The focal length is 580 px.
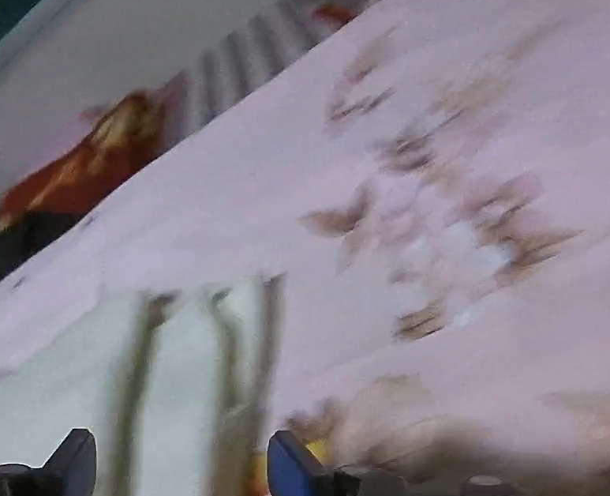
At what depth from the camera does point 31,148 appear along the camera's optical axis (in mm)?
1909

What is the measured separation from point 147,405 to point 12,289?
36.8cm

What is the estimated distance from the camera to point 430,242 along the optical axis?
27.6cm

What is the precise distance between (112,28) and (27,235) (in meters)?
0.893

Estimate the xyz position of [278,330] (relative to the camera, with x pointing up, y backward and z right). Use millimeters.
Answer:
(-42, -297, -13)

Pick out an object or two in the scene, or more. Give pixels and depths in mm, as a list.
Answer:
- garment [183,388]: 290 mm

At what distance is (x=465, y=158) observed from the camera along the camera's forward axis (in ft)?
0.973

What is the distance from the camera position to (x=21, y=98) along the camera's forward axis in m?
1.819

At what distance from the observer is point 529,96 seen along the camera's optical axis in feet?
0.971

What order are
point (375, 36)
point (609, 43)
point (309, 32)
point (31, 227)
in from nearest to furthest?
1. point (609, 43)
2. point (375, 36)
3. point (31, 227)
4. point (309, 32)

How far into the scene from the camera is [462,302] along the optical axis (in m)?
0.242

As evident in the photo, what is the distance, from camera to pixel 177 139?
1413 mm

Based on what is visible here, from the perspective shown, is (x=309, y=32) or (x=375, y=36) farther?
(x=309, y=32)

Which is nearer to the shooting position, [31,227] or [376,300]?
[376,300]

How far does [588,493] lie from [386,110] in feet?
0.885

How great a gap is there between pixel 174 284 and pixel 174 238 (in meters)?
0.055

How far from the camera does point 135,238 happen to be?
1.494ft

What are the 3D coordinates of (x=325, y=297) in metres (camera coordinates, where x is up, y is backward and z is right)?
(-0.024, -0.294, 0.010)
